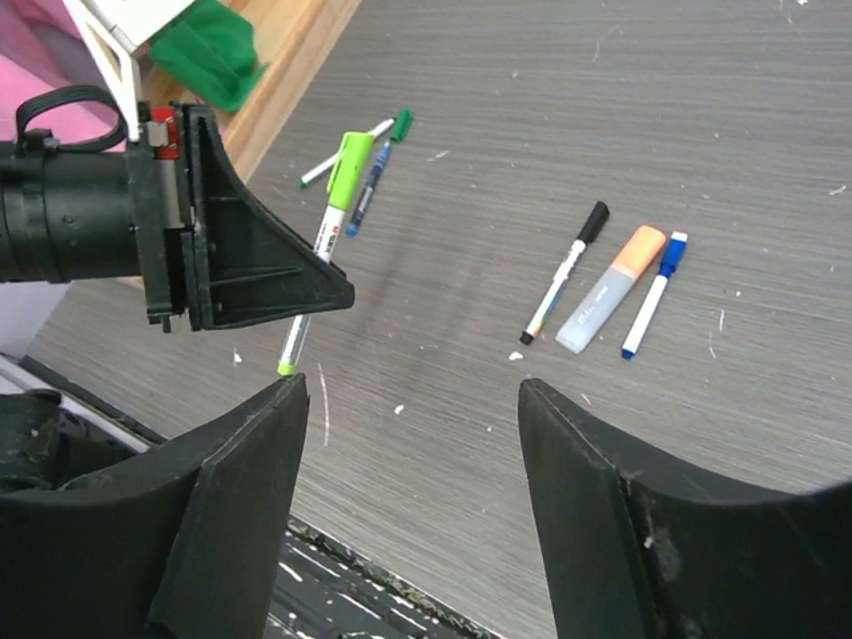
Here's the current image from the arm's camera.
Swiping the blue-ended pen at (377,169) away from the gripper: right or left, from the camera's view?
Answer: left
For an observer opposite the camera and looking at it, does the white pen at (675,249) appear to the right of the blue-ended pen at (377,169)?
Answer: no
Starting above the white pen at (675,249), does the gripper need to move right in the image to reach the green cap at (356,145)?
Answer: no
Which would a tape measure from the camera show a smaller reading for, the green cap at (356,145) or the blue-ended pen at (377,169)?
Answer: the green cap
